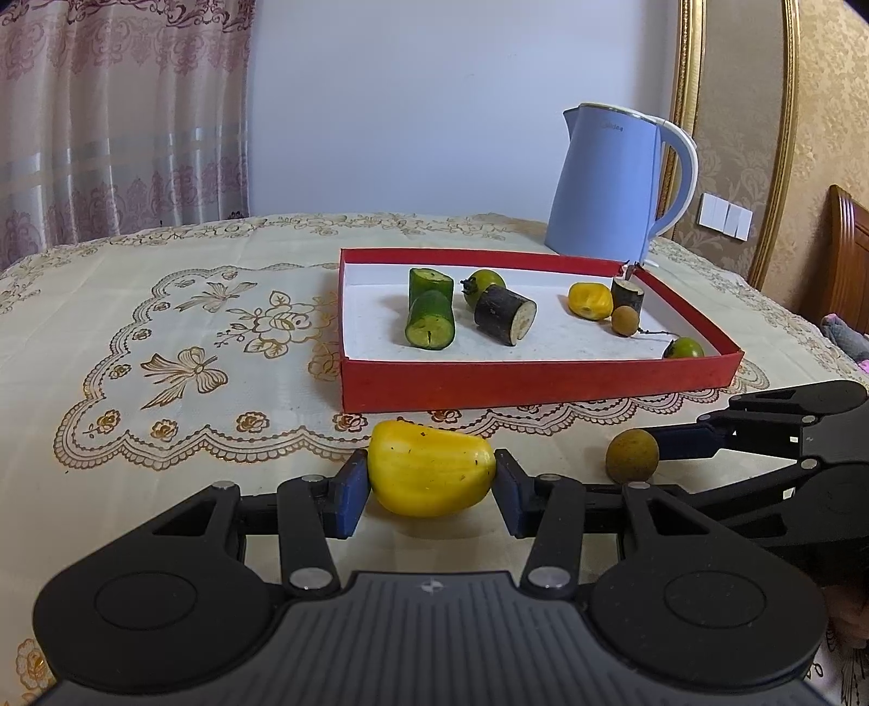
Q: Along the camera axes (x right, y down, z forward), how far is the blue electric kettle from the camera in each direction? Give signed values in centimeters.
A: 23.2, -20.8, 47.9
